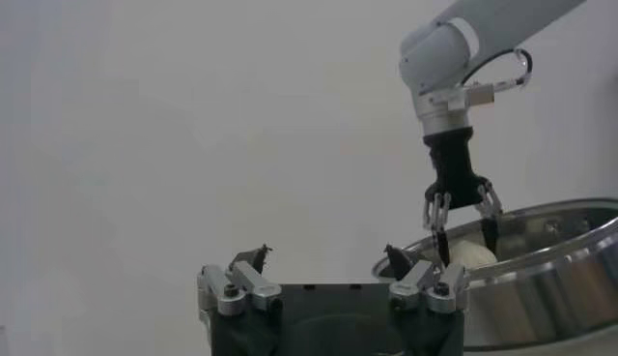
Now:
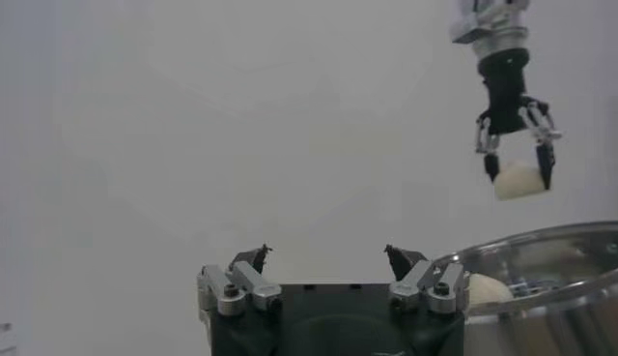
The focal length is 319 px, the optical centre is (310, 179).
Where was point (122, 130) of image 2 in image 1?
[106, 114]
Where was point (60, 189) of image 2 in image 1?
[42, 173]
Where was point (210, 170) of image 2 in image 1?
[196, 155]
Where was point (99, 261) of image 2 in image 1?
[84, 246]
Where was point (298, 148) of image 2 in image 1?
[285, 133]
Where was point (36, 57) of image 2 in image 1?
[14, 38]
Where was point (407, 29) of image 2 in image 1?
[393, 16]
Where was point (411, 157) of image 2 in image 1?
[397, 143]
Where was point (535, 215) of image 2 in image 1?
[516, 200]
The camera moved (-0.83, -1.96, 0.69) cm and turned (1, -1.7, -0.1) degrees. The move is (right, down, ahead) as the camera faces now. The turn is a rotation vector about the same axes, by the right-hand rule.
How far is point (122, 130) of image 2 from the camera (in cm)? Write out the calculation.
Same point in image 1: (106, 114)
Lens distortion: small
Corrected for the turn = (106, 114) rotated by (-1, 1.7, 0.1) degrees = (120, 121)
Shift in y = 121 - 130 = -9 px, too small to triangulate
Depth ≈ 62.9 cm
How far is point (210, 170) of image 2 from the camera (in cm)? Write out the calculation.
Same point in image 1: (196, 155)
Lens distortion: small
Corrected for the turn = (196, 155) rotated by (-1, 1.7, 0.1) degrees = (207, 161)
Shift in y = 161 - 170 = -9 px, too small to triangulate
Depth ≈ 64.9 cm
